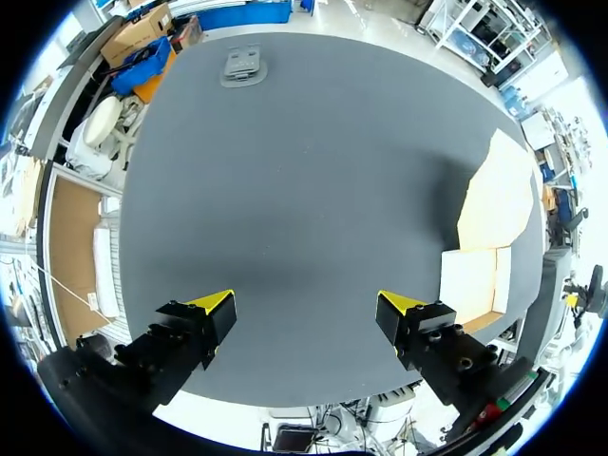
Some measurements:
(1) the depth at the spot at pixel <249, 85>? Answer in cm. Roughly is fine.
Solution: 26 cm
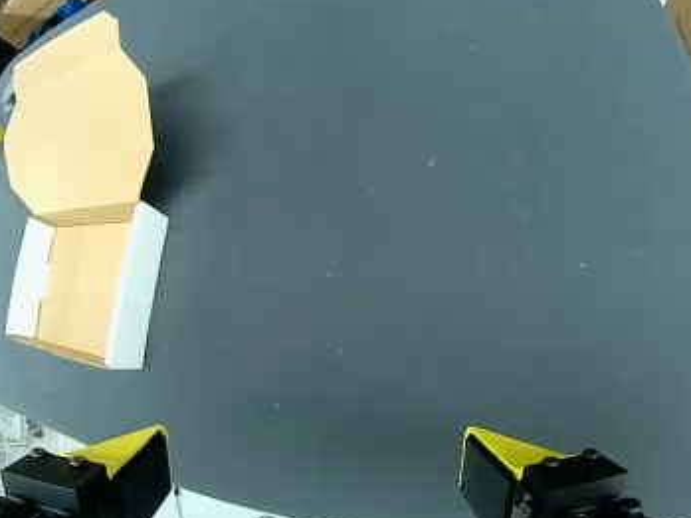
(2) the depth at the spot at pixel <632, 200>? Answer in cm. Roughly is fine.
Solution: 25 cm
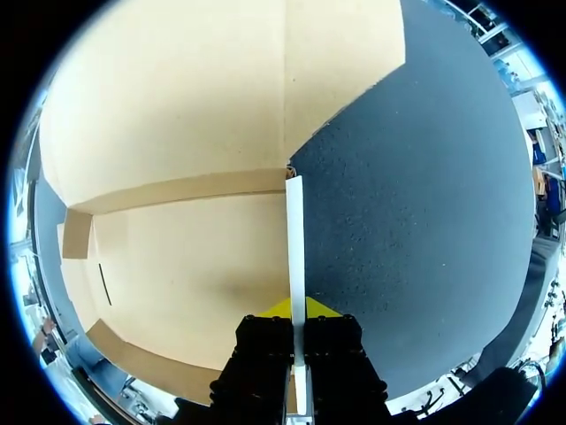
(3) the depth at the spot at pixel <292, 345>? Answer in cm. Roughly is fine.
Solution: 6 cm
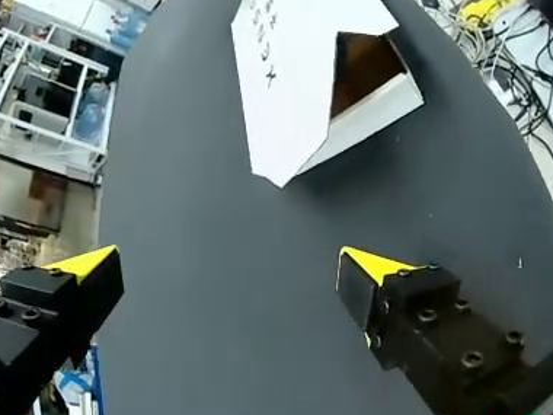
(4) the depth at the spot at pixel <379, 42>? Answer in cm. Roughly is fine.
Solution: 20 cm
